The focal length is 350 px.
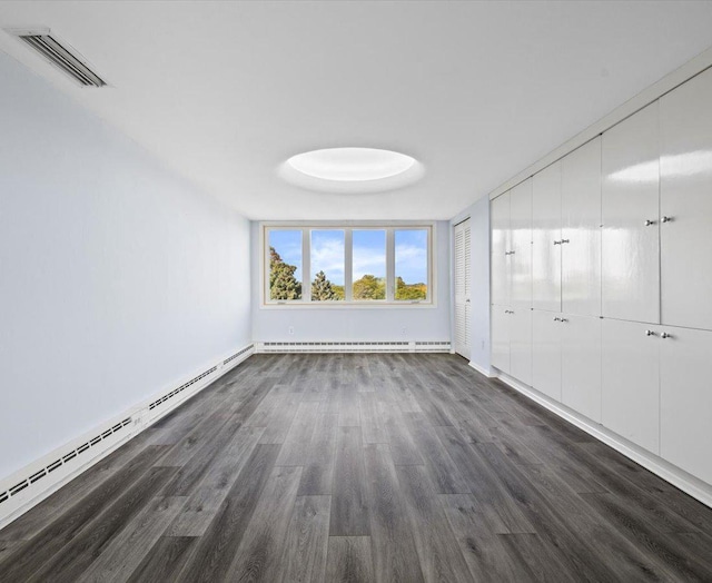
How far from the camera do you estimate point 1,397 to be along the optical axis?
1.77 metres

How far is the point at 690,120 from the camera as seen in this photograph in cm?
194

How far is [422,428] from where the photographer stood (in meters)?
2.89

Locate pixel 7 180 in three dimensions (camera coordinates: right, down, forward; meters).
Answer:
(-1.82, -0.58, 1.83)

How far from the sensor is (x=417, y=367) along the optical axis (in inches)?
201

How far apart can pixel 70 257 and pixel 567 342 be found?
376 cm

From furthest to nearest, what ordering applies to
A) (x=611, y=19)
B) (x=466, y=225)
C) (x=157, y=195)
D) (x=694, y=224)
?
(x=466, y=225)
(x=157, y=195)
(x=694, y=224)
(x=611, y=19)

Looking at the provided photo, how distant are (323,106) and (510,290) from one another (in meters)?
2.94

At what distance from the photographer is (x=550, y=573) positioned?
55.6 inches

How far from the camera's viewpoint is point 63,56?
1.83 meters

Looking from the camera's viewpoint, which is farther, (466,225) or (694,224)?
(466,225)

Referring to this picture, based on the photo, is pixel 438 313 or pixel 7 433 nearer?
pixel 7 433

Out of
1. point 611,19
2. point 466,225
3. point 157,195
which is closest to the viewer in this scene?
point 611,19

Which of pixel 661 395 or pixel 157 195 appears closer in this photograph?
pixel 661 395

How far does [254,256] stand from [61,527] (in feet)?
16.3

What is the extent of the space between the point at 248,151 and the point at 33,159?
151 centimetres

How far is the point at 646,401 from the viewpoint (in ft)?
7.22

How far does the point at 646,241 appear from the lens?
2.20m

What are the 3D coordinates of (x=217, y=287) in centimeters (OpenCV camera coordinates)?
(-188, -5, 475)

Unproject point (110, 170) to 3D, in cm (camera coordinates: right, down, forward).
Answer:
(-183, -90, 262)

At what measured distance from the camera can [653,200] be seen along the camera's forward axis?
2160 millimetres

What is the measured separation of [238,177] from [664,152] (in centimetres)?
360

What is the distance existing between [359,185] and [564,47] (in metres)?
2.74
